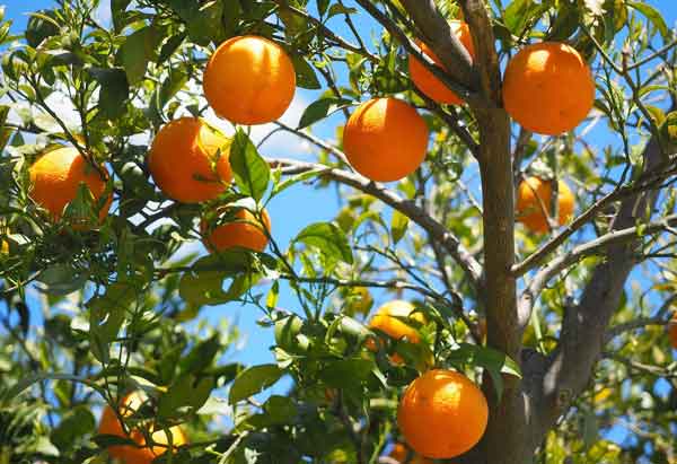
[request] How wide must the gripper open to fit around the dark green leaf at x=248, y=167? Roughly is fine.
[reply] 3cm
[request] Planning a pinch grasp on the orange fruit at x=249, y=80: how wide is it? Roughly is fine.
[reply] 7cm
[request] Quick check: width of the green leaf at x=108, y=316? Roughly is fine.
[reply] 3cm
